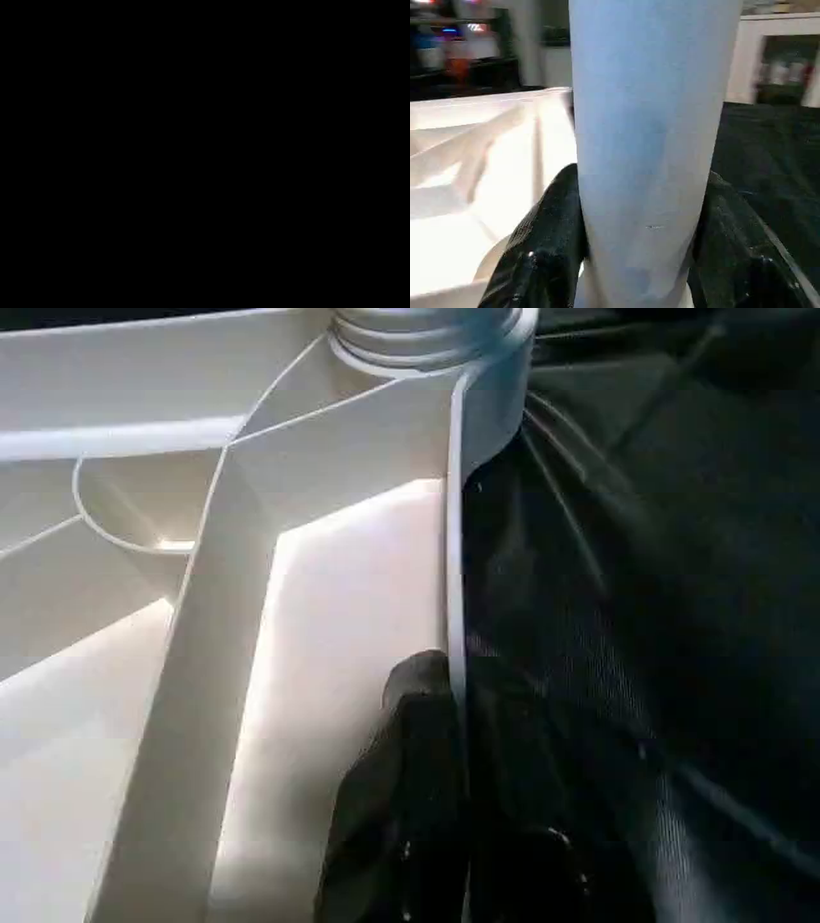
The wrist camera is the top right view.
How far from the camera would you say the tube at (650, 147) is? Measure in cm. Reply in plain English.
Looking through the camera, the tube at (650, 147) is about 5.9 centimetres away.
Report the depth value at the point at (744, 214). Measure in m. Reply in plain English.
The point at (744, 214) has a depth from the camera of 0.072 metres.
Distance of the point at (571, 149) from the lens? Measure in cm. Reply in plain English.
From where the picture was taken, the point at (571, 149) is about 25.3 centimetres away.
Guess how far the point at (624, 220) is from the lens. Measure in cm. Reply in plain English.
The estimated depth of the point at (624, 220) from the camera is 7.0 centimetres.
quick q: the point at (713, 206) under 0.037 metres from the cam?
no
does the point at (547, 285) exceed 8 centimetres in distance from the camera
no
